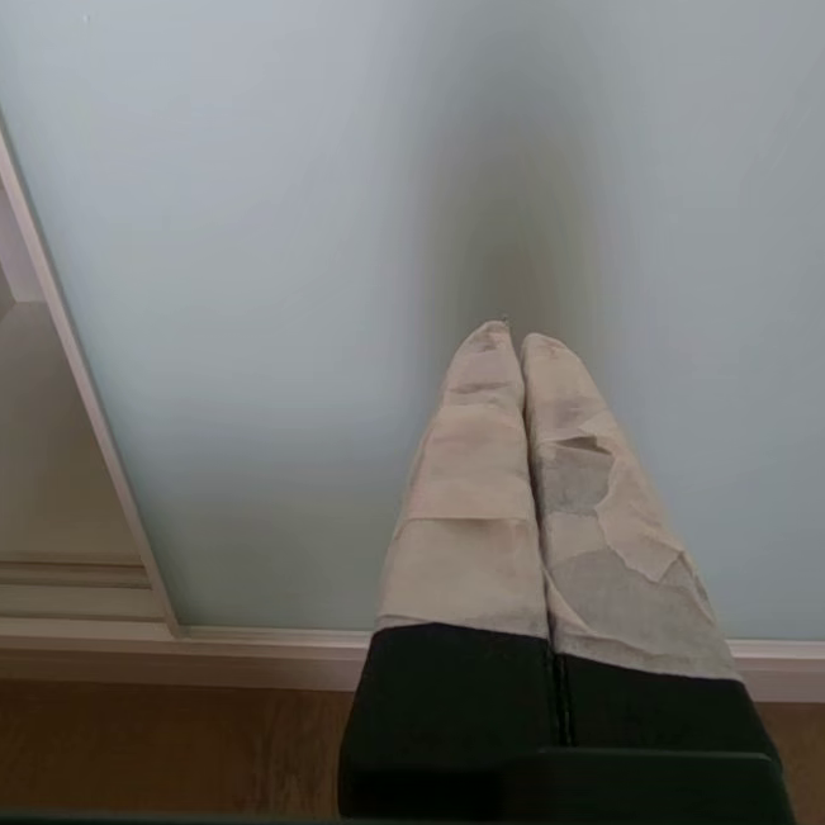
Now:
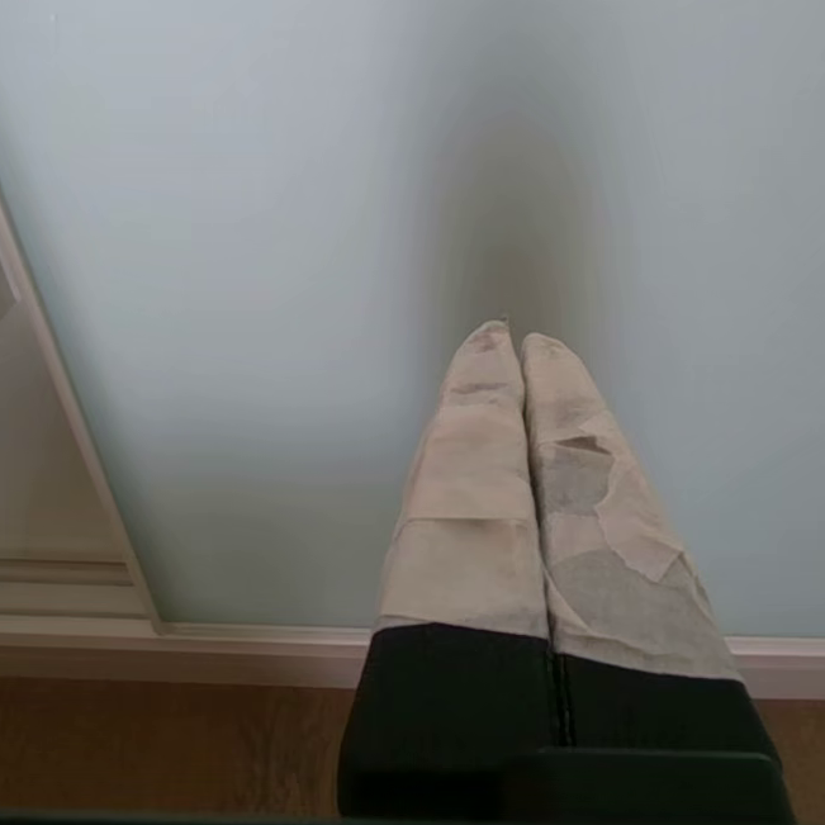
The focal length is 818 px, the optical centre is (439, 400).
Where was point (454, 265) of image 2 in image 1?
[453, 266]
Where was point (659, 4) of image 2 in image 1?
[659, 4]
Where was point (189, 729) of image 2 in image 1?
[189, 731]
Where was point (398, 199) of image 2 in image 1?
[398, 200]
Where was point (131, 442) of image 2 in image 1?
[130, 444]
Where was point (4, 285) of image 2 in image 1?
[3, 287]
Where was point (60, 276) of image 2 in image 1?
[59, 278]
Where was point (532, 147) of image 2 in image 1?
[532, 147]
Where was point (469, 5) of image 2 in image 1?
[468, 5]
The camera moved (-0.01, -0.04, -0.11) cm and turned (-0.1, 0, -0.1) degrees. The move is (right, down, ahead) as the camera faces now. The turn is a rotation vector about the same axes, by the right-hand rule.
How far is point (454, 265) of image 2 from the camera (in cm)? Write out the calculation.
In image 1: (453, 266)
Lens distortion: small
With the camera's turn undone = (453, 266) rotated by (0.1, 0, 0.1) degrees = (453, 265)
Parallax in x = 453 - 454 = -1 px, too small to triangulate
Depth by eye ≈ 55.1 cm
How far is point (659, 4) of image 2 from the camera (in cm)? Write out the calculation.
In image 1: (659, 4)
Lens distortion: small
With the camera's turn undone = (659, 4) rotated by (0.1, 0, 0.1) degrees = (660, 3)
Parallax in x = 660 - 659 = 1 px, too small to triangulate
Depth by eye ≈ 44.4 cm
